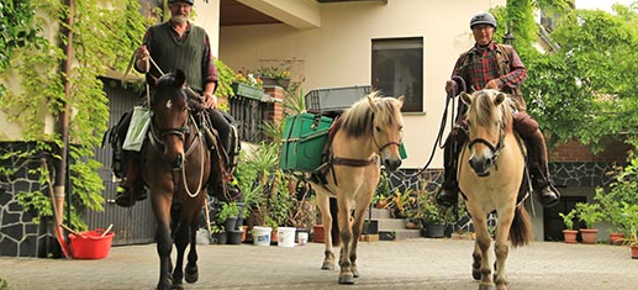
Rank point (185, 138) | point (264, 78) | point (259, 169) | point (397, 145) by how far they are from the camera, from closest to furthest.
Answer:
point (185, 138) < point (397, 145) < point (259, 169) < point (264, 78)

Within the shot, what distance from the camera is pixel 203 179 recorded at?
24.7ft

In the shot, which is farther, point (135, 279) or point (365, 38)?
point (365, 38)

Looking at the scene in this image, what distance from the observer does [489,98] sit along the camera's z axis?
7423mm

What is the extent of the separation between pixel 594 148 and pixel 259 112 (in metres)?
7.52

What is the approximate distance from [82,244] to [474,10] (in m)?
11.0

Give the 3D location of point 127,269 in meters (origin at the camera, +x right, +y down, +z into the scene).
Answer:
(-2.26, 1.47, 10.00)

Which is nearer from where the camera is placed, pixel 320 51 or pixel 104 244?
pixel 104 244

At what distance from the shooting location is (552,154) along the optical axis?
64.2 ft

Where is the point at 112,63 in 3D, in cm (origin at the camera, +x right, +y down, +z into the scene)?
(-303, -120, 1244)

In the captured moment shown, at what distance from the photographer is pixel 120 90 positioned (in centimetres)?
1363

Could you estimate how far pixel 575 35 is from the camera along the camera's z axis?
1861cm

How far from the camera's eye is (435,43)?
19154 millimetres

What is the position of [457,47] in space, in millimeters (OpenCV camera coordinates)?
(3102, -2188, 18965)

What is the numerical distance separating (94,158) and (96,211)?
0.81m

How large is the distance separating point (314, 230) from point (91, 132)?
5296 millimetres

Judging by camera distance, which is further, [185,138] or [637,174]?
[637,174]

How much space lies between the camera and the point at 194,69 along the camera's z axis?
25.8 ft

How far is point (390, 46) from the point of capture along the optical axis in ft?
64.3

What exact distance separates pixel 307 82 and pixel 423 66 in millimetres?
2736

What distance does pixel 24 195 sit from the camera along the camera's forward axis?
11.4 meters

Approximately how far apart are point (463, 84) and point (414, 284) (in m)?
2.22

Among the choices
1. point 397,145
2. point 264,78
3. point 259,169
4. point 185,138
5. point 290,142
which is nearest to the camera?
point 185,138
